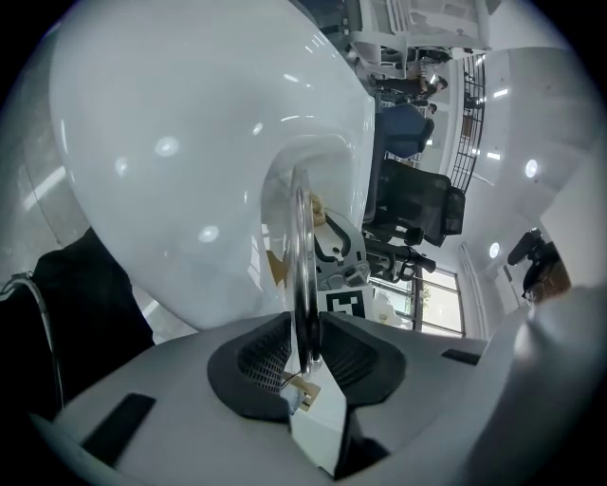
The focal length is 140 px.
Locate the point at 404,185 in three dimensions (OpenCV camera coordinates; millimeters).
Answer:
(669, -367, 816)

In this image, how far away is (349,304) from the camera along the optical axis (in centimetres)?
17.7

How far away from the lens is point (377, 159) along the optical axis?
1.657 ft

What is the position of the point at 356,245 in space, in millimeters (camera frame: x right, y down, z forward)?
(77, 8, 208)

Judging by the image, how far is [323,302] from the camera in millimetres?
184

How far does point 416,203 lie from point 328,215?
941mm

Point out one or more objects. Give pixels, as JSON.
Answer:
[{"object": "lid", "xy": [303, 266]}]

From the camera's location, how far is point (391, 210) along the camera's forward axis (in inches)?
34.50

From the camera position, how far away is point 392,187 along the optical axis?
85.5 centimetres

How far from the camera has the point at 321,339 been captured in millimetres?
91

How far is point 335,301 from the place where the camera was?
18.2 centimetres

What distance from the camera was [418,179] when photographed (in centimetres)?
77.8
